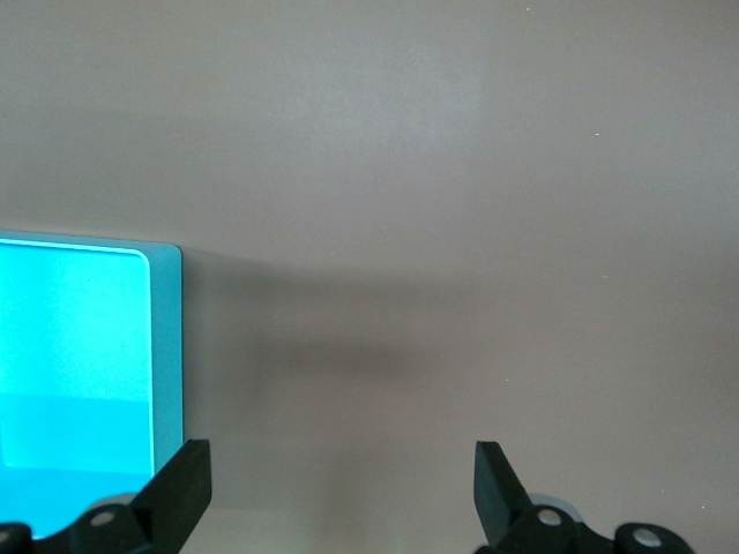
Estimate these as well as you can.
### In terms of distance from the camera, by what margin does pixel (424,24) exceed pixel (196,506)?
By about 330mm.

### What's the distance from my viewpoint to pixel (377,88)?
Around 482mm.

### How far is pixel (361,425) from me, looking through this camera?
Close to 565mm.

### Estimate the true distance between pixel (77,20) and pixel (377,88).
Roughly 317mm.

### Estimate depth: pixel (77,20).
About 461mm.

